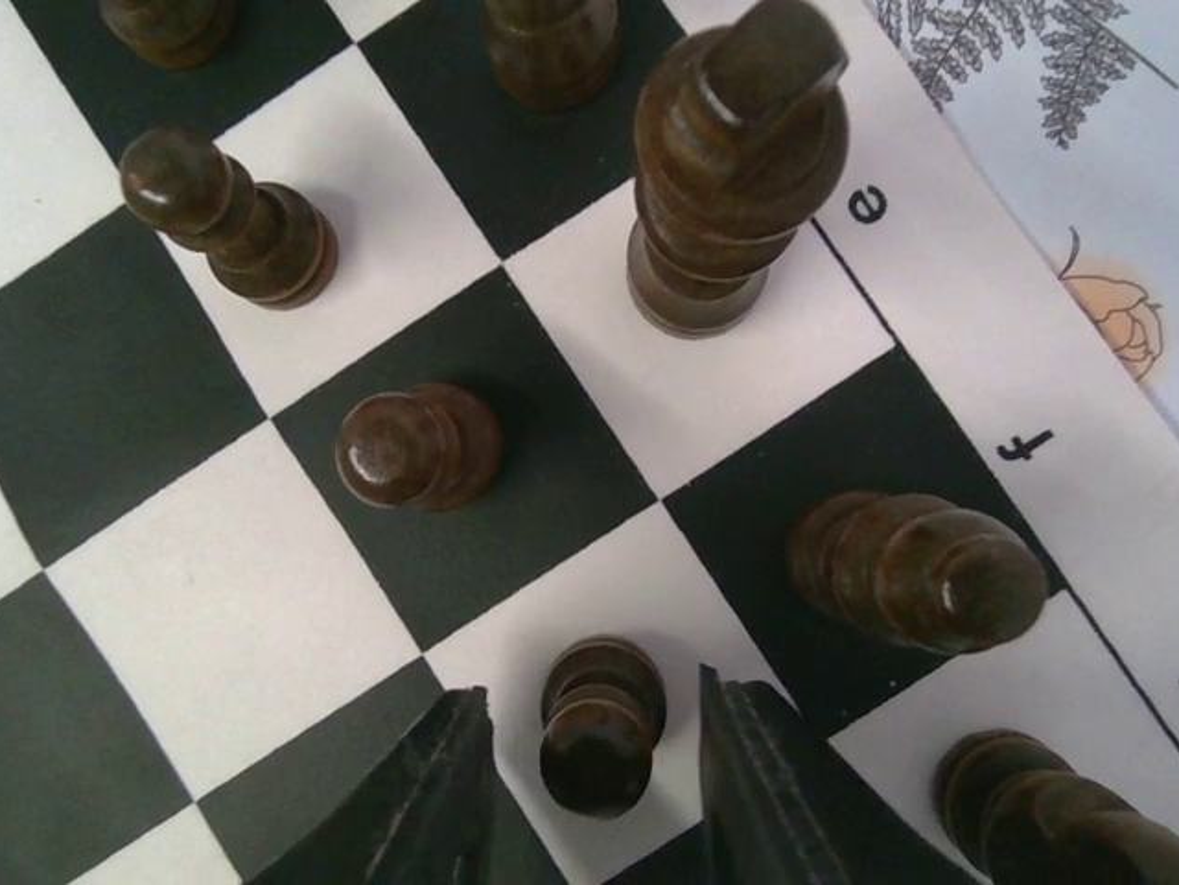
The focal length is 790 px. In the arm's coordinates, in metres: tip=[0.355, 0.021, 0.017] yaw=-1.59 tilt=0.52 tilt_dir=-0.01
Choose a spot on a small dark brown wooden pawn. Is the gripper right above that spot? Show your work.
Small dark brown wooden pawn: at (601, 729)
Where the gripper would land: (612, 731)
Gap right in the picture ≈ -0.001 m
Gap up in the picture ≈ 0.005 m
Picture right, in the arm's axes = (cos(yaw), sin(yaw)) = (cos(-1.59), sin(-1.59)) = (-0.019, -1.000)
Picture up, in the arm's axes = (-sin(yaw), cos(yaw)) = (1.000, -0.019)
Move = gap right × picture right + gap up × picture up = -0.001 × (-0.019, -1.000) + 0.005 × (1.000, -0.019) = (0.005, 0.001) m
Target = tip + move = (0.355, 0.021) + (0.005, 0.001) = (0.360, 0.022) m
Distance to move = √(0.005² + 0.001²) = 0.005 m
Lined up (within 0.02 m)? 0.005 < 0.02, so yes
